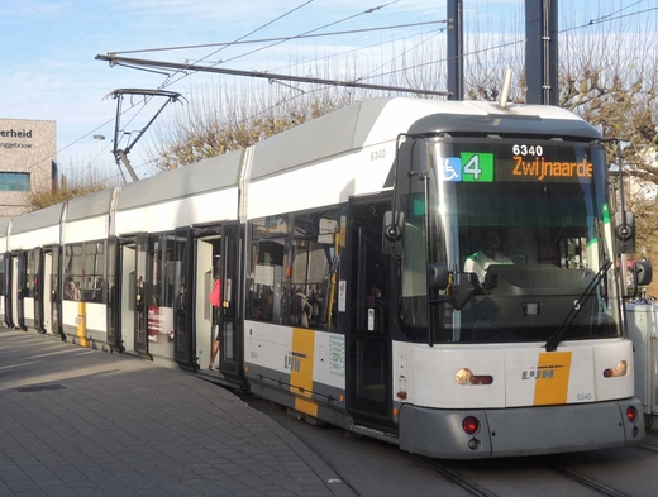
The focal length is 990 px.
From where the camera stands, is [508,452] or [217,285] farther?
[217,285]

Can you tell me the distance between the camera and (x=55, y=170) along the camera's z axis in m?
78.7

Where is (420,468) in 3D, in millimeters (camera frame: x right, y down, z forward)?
(820, 1968, 8867)

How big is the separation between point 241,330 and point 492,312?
515cm

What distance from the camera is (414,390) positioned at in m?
8.29

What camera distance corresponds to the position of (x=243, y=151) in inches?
536

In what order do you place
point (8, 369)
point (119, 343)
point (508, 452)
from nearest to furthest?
point (508, 452) → point (8, 369) → point (119, 343)

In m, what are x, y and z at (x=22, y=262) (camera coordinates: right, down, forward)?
(-9.27, 0.42, 29.82)

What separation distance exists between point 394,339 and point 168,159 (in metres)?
31.7

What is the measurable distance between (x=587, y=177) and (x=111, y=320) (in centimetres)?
1359

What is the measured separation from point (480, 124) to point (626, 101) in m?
17.3

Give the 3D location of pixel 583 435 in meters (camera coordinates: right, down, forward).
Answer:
(2.11, 1.55, 8.24)

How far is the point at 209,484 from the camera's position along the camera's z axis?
782cm

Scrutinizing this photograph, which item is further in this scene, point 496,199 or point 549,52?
point 549,52

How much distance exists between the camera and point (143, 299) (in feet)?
59.3

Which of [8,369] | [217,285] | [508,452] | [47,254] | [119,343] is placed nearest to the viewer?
[508,452]

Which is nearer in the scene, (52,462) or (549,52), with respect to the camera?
(52,462)

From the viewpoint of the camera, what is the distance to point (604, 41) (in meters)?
25.1

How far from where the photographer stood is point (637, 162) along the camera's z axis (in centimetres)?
2557

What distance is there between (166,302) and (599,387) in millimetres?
9559

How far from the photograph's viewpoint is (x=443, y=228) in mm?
8245

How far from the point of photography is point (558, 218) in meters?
8.51

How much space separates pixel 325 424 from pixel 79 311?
13.2 meters
